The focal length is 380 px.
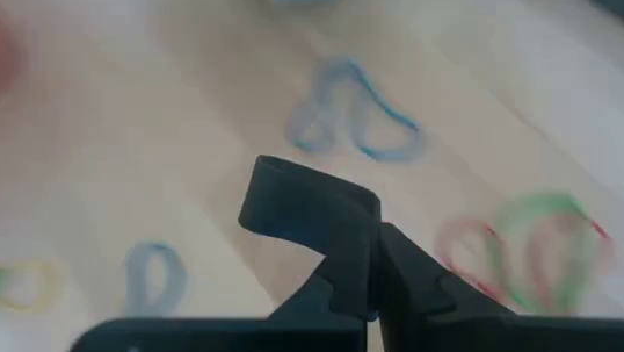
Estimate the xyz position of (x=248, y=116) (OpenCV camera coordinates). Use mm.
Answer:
(-43, -41, 264)

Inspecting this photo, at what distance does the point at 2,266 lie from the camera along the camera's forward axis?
25.3 cm

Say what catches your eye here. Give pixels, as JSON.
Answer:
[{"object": "black rubber band", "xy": [305, 210]}]

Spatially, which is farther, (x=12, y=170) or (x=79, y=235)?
(x=12, y=170)

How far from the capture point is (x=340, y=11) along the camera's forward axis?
284mm

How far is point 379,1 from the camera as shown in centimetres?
28.1

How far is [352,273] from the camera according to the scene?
7.4 centimetres

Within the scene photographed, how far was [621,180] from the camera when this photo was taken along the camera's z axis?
213 mm

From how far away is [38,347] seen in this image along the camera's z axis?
23.1 centimetres

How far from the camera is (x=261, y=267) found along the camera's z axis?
0.747ft

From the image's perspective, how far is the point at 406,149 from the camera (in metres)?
0.24

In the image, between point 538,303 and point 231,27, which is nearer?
point 538,303

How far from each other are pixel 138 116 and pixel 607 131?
0.31 metres

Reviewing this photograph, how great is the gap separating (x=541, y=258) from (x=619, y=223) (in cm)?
5.0

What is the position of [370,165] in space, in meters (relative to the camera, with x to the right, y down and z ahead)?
(0.037, -0.007, 0.240)

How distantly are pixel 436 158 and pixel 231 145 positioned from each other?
135 millimetres

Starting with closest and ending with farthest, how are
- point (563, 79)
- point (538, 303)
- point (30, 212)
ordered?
1. point (538, 303)
2. point (563, 79)
3. point (30, 212)

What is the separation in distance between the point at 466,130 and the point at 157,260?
0.697 ft
